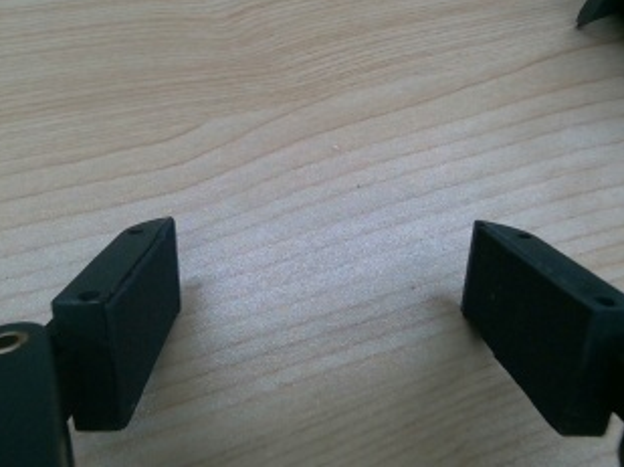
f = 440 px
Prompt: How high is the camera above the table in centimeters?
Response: about 10.7 cm

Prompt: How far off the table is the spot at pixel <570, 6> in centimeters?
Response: about 0.0 cm

